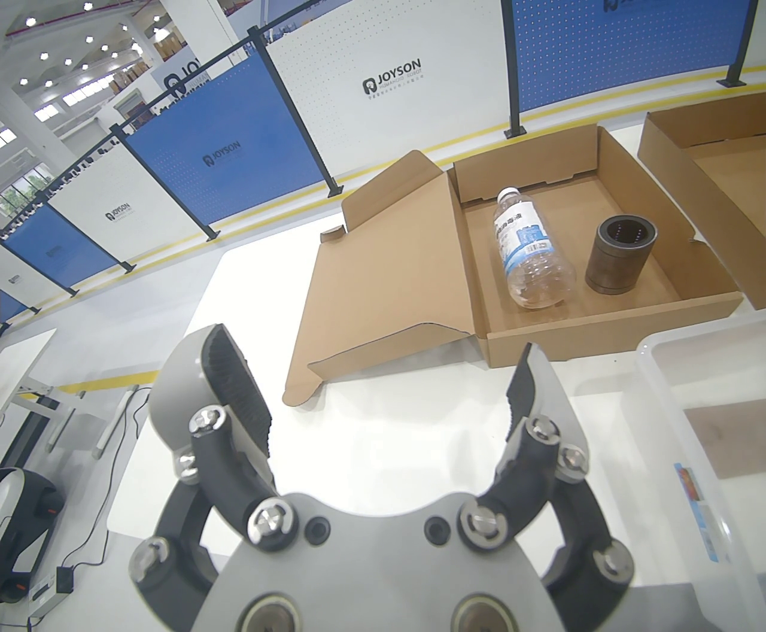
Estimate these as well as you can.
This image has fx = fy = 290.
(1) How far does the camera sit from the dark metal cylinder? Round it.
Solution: ~26 centimeters
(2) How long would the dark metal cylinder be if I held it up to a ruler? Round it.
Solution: ~8 centimeters
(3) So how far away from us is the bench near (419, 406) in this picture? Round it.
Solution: ~32 centimeters
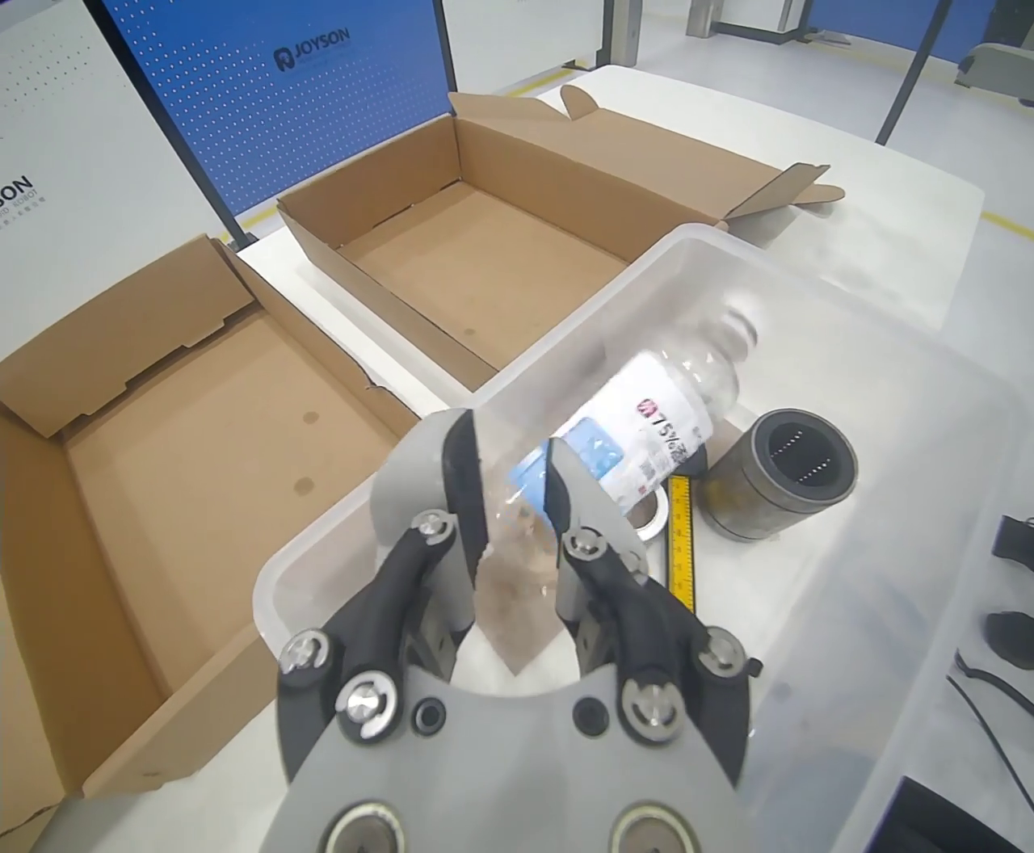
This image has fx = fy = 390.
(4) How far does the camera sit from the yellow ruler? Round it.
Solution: ~23 centimeters
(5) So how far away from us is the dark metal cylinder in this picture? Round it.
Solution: ~17 centimeters
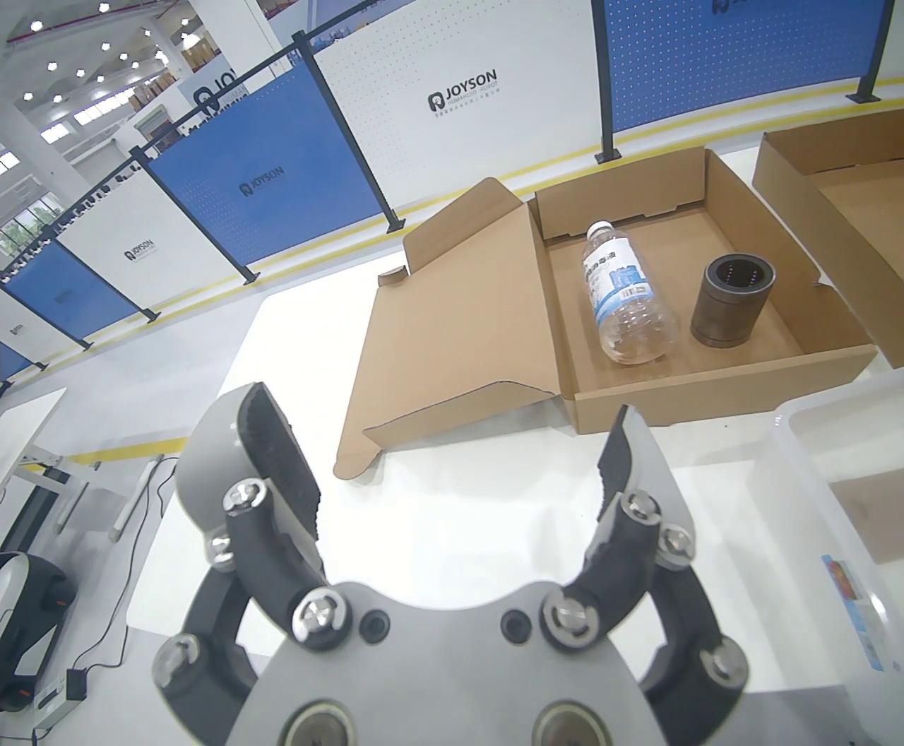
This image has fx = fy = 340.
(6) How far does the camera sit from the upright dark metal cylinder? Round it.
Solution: ~27 centimeters
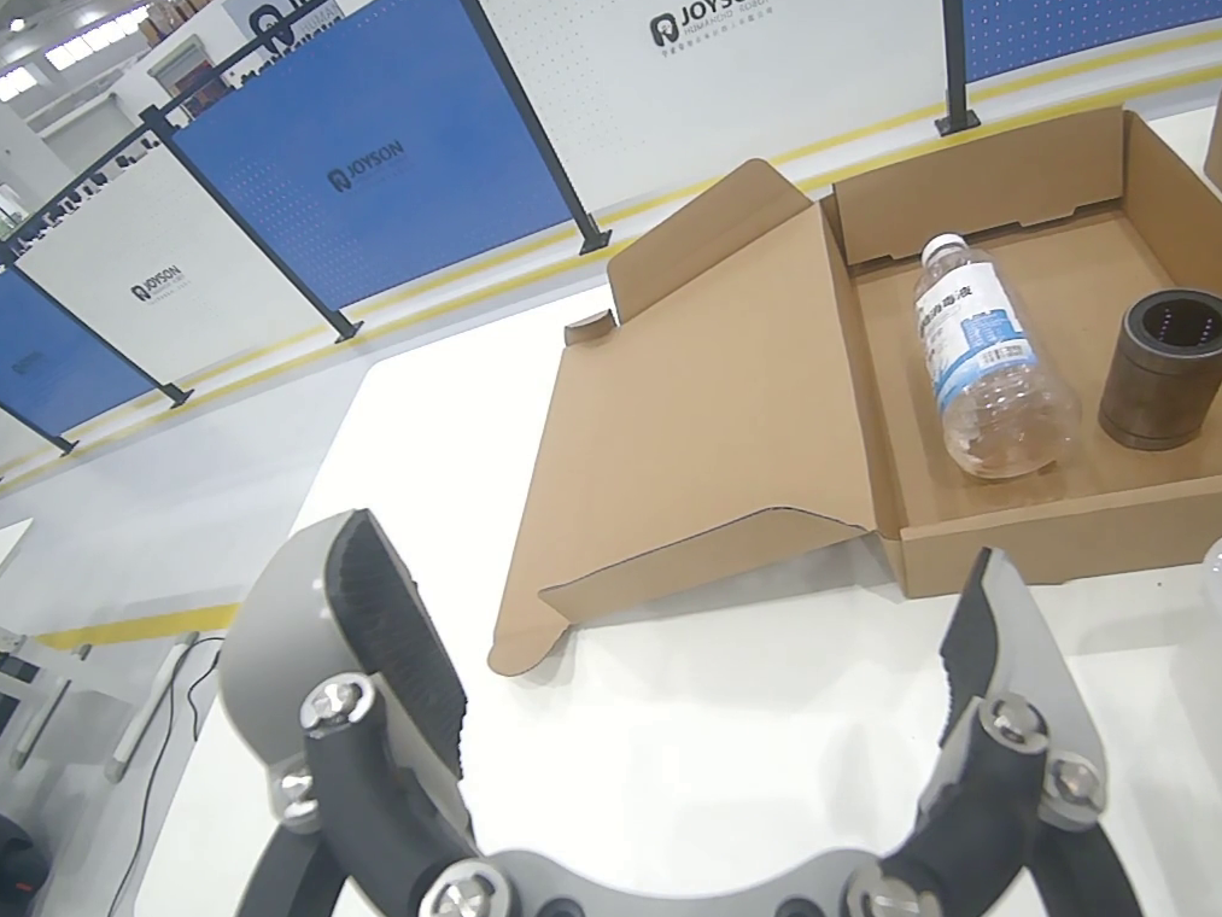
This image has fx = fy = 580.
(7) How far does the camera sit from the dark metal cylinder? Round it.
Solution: ~27 centimeters
